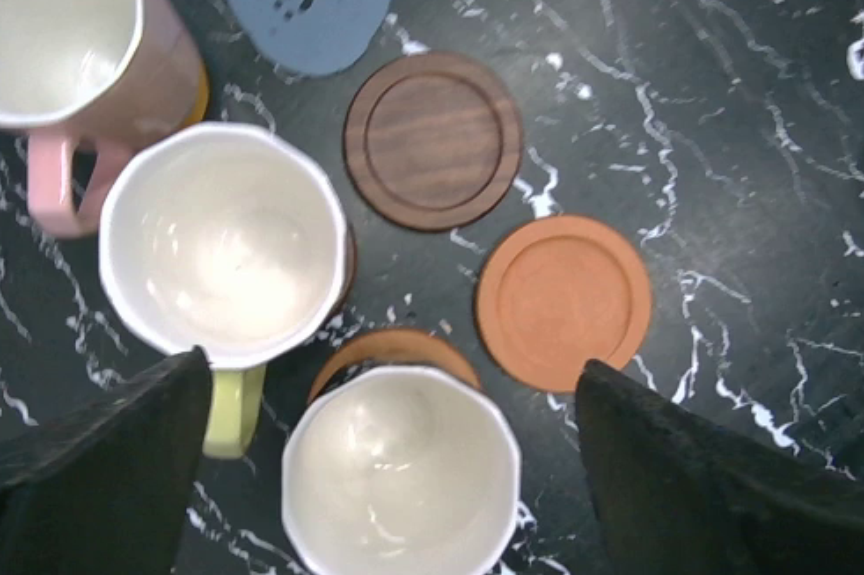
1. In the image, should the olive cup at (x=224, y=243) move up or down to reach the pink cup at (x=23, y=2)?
up
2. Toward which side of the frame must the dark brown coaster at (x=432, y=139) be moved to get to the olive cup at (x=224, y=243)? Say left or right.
left
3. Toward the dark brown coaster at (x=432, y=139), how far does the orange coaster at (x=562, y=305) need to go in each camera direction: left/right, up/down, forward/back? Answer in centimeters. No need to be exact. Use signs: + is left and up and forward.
[+7, +8, +0]
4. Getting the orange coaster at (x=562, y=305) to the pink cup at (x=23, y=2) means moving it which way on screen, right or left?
left
